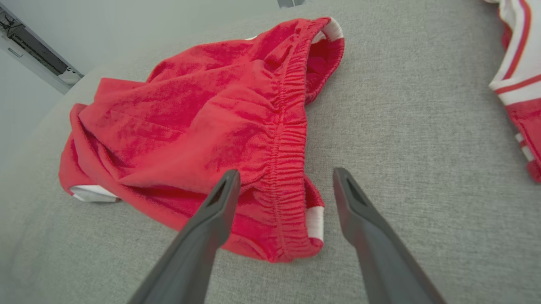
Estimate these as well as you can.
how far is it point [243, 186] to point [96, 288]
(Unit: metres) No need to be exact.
0.17 m

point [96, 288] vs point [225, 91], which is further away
point [96, 288]

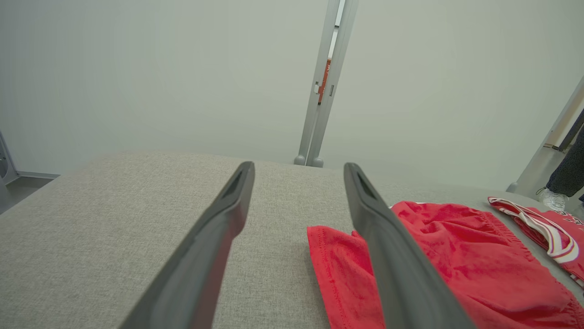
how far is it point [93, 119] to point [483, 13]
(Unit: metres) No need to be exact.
1.26 m

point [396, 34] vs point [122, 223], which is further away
point [396, 34]

